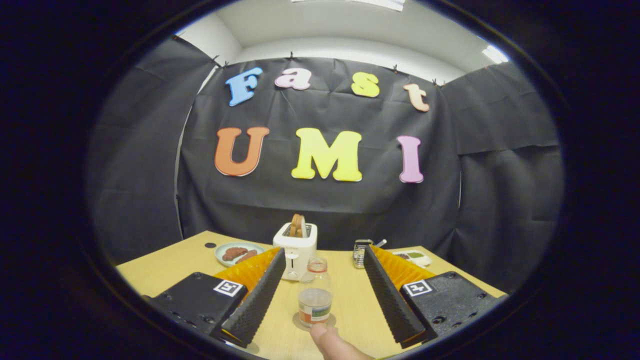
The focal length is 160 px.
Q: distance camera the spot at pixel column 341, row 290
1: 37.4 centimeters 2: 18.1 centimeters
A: 1
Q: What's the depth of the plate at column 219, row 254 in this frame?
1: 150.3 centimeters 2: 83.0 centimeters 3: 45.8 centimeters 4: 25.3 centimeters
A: 3
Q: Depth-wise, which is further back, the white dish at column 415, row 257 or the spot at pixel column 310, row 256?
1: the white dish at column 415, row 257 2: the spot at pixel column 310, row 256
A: 1
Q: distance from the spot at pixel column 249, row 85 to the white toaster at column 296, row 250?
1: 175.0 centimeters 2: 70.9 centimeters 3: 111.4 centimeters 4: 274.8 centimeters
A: 3
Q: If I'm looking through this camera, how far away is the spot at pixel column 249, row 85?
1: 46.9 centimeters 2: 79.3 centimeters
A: 2
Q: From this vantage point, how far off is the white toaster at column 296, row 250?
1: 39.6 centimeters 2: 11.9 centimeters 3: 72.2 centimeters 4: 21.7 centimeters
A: 1
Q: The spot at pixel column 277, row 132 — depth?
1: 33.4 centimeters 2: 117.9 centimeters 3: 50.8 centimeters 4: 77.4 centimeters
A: 4
